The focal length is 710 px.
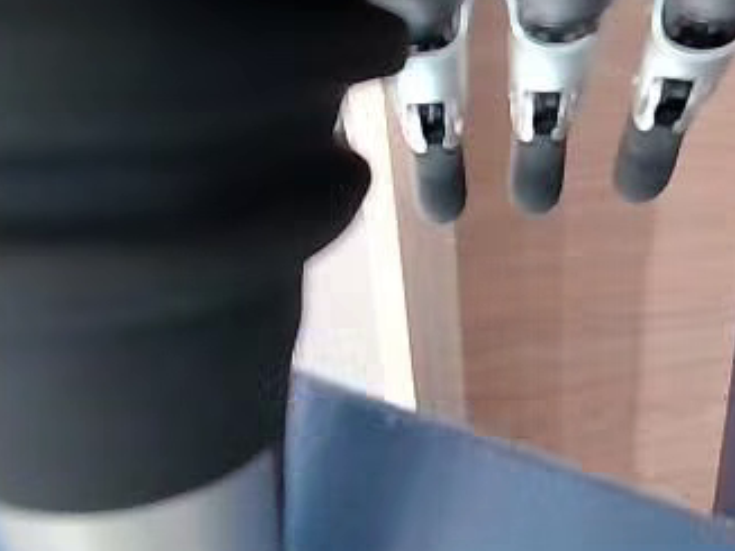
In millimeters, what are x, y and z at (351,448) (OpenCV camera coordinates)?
(-3, 27, 108)

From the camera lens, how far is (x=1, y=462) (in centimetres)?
6.9

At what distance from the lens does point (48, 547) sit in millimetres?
72

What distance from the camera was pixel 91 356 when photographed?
0.213 ft

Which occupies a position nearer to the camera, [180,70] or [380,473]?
[180,70]

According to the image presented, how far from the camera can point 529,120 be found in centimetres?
17.8

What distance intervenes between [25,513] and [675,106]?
14.1 cm

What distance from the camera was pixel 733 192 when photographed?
54.9 centimetres

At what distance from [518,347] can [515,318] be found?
0.024 metres

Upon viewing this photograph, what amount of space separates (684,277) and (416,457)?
0.516m

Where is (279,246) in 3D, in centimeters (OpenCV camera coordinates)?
(-0.8, -0.2, 6.8)

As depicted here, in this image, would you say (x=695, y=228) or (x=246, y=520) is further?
(x=695, y=228)

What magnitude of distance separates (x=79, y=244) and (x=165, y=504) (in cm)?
2.8

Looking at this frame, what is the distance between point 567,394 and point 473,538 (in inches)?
19.47

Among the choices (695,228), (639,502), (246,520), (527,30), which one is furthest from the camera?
(695,228)

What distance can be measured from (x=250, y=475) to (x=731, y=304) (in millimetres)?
582

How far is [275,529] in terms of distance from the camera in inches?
3.23

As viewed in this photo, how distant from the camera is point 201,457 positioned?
72mm

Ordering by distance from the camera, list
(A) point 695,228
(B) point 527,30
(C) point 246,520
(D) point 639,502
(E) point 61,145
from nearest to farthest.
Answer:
1. (E) point 61,145
2. (C) point 246,520
3. (D) point 639,502
4. (B) point 527,30
5. (A) point 695,228

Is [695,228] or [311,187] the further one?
[695,228]

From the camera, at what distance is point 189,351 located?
67 mm

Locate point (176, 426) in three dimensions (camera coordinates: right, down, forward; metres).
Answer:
(-0.019, 0.015, 0.069)

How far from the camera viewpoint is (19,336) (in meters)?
0.064
